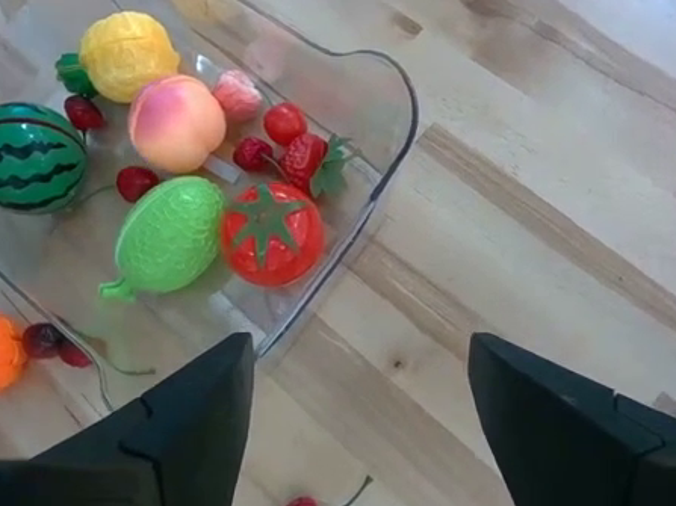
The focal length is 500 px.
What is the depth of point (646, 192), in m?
0.267
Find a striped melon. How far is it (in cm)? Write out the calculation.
Pixel: (24, 154)
Opposite edges: (11, 208), (37, 104)
Size in pixels = √((37 − 11)² + (208 − 104)²) = 107 px
True size ≈ 6.0 cm
Depth = focal length × true size ÷ size in pixels = 500 × 6.0 ÷ 107 = 28.0 cm
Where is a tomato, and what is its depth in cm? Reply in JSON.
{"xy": [272, 233], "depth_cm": 23.8}
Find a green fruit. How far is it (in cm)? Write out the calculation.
Pixel: (167, 233)
Opposite edges: (151, 291), (192, 176)
Size in pixels = √((192 − 151)² + (291 − 176)²) = 122 px
True size ≈ 6.5 cm
Depth = focal length × true size ÷ size in pixels = 500 × 6.5 ÷ 122 = 26.6 cm
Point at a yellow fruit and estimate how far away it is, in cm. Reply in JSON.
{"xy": [126, 53], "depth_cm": 27.6}
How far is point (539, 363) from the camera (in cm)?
8.9
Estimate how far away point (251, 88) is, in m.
0.291
